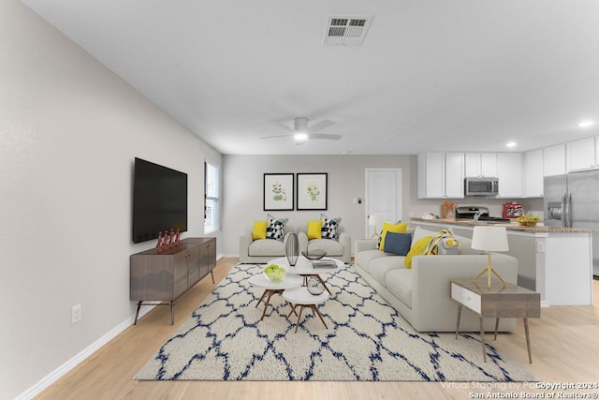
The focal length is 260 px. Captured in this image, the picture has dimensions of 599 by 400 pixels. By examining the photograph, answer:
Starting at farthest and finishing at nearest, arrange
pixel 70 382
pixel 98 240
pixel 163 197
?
pixel 163 197, pixel 98 240, pixel 70 382

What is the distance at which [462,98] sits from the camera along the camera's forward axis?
298 centimetres

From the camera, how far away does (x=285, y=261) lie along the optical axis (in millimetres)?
3543

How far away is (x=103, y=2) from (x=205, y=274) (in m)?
3.03

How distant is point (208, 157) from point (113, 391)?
406cm

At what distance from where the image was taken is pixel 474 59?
2.17m

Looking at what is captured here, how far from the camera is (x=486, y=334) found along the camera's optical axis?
250cm

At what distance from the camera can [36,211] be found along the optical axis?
1.75 m

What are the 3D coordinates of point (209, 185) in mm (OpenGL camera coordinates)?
(-1885, 313, -5480)

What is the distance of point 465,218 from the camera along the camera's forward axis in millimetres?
6184

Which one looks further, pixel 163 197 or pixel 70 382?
pixel 163 197

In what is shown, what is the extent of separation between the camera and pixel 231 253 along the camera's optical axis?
6215 mm

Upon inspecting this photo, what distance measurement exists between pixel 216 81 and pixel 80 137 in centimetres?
125

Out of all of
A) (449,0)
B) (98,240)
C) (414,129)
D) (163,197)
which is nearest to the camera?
(449,0)

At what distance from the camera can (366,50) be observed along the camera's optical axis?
6.74 ft

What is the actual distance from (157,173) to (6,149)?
1566mm

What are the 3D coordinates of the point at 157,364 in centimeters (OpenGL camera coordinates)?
(-109, -126, -201)

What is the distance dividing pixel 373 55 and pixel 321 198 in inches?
170

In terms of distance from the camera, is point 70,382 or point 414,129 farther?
point 414,129

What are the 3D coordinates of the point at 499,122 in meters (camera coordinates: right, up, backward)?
(2.91, 1.13, -3.83)

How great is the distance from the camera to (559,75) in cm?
242

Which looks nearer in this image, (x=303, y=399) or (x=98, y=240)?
(x=303, y=399)

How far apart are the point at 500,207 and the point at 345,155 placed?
156 inches
